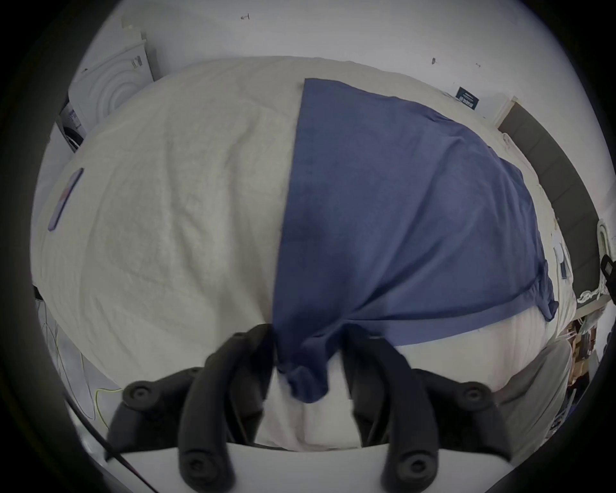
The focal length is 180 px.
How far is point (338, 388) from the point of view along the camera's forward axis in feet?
0.343

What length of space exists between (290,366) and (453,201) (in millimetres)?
280

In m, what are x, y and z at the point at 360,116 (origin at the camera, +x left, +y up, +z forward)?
(-0.081, 0.205, 0.231)

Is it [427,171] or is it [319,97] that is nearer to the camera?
[427,171]

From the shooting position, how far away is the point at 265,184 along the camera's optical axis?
162mm

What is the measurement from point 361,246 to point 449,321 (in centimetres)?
12.4

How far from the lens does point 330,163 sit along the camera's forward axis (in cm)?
18.0

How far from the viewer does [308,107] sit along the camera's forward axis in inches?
9.12

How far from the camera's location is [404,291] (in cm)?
14.8

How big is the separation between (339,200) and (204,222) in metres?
0.132

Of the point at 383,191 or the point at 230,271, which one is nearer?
the point at 230,271

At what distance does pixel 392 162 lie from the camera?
208 mm

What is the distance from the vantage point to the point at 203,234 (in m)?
0.137

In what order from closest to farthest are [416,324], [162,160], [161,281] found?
[161,281] < [416,324] < [162,160]

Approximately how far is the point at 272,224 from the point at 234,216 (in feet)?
0.115

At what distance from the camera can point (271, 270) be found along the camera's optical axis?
0.131 meters

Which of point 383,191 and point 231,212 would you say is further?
point 383,191

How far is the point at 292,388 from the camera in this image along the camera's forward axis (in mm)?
103

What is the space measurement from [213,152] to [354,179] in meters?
0.168

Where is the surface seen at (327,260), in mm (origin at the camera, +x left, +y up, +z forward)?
(-16, -11, 155)

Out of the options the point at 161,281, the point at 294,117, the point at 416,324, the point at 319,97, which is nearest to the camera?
the point at 161,281

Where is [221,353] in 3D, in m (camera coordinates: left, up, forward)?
(0.044, -0.053, 0.075)

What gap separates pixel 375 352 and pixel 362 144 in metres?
0.222
